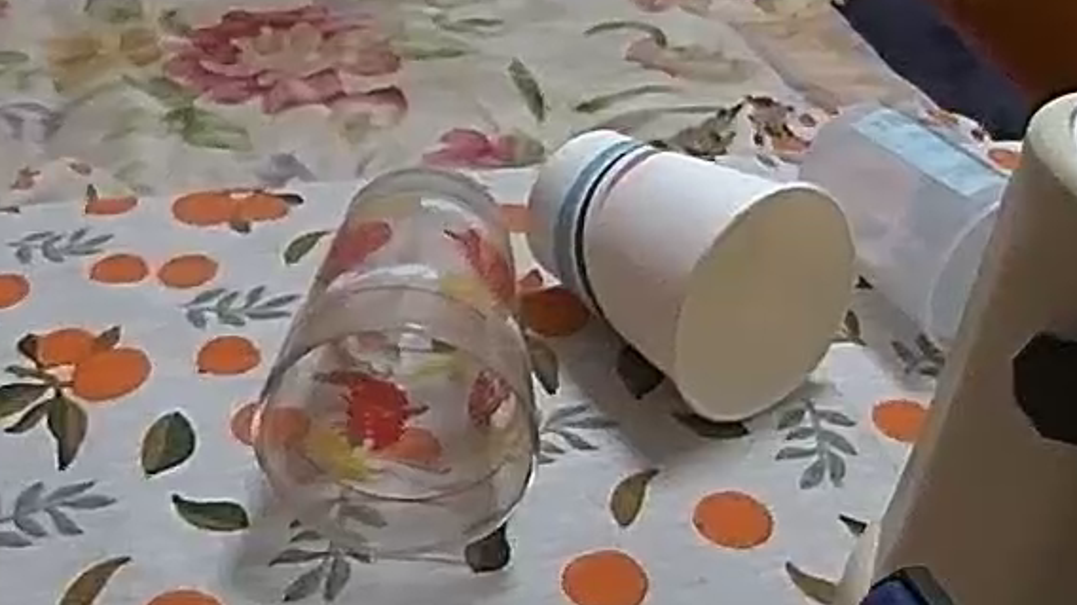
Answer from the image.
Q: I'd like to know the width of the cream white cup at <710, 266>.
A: ~5.9cm
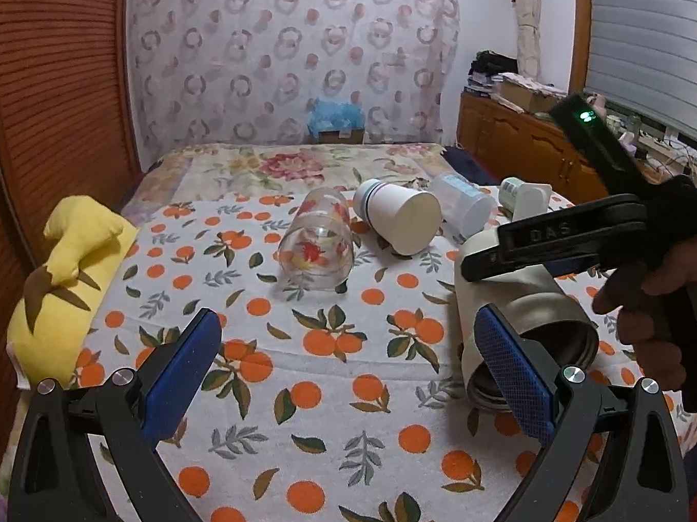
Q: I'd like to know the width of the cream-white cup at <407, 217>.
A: ~5.9cm
